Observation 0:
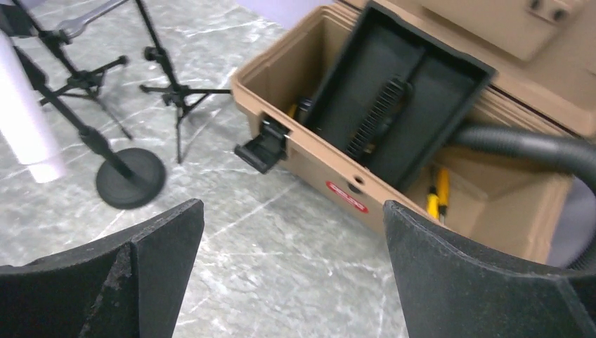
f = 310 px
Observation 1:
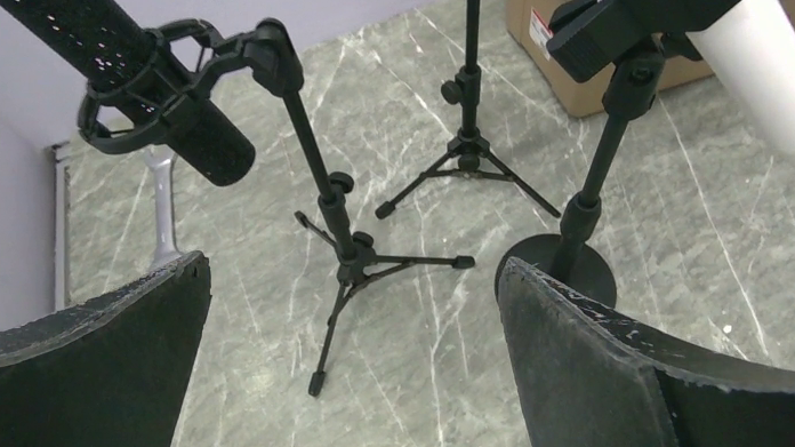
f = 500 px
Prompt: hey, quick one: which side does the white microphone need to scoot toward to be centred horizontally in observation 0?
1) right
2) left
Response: 1

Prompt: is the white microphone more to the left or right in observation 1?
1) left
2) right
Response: 2

